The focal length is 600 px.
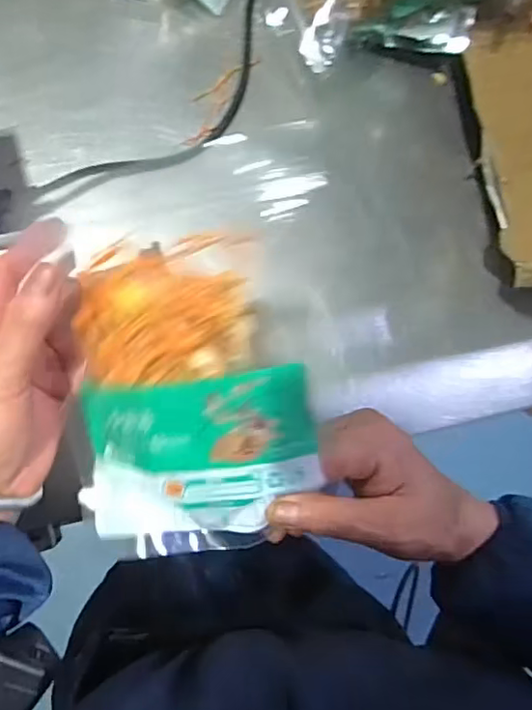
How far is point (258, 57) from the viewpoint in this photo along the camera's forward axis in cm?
58.6

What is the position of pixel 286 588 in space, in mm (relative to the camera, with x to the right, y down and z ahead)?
(14, 165, 416)

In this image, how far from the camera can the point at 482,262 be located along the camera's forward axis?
0.609 meters

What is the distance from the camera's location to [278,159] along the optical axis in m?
0.584

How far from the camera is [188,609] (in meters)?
0.432

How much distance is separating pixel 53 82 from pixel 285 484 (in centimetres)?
47.9

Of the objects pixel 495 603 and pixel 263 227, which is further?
pixel 263 227

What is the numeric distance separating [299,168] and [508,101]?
7.41 inches

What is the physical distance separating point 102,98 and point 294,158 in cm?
19.2

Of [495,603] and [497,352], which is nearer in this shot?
[495,603]

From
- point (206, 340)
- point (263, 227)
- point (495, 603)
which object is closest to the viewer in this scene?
point (206, 340)

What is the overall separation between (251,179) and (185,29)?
0.156 metres

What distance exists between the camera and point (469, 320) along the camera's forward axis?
0.603 meters

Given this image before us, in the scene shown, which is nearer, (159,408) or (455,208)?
(159,408)

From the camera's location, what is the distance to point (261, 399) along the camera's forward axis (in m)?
0.267

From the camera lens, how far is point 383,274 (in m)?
0.594

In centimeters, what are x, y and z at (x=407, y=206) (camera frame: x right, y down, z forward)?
(13.2, -13.9, 60.4)

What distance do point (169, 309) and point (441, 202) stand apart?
1.357 ft

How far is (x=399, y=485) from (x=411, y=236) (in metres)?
0.361

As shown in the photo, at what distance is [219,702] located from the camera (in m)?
0.236

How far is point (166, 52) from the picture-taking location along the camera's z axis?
0.583m

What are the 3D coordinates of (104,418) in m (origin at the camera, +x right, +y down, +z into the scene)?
(-0.080, 0.032, 0.288)

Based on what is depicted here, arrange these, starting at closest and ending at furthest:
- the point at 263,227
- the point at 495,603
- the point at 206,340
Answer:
the point at 206,340 < the point at 495,603 < the point at 263,227
